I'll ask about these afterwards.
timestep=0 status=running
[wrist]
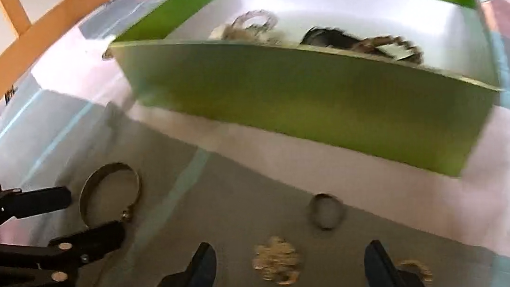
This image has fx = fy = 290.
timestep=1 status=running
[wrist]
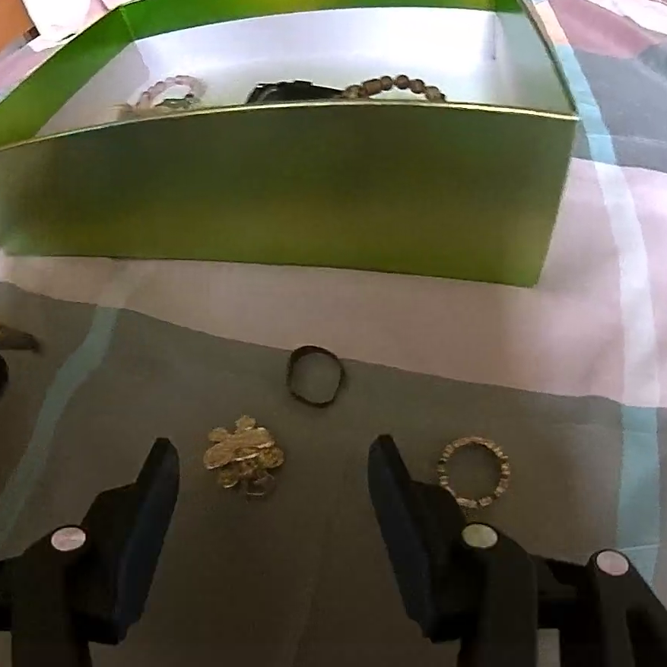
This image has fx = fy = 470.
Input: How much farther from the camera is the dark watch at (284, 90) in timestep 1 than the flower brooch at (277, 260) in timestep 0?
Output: 0.082m
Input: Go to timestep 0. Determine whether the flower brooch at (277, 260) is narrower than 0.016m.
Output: no
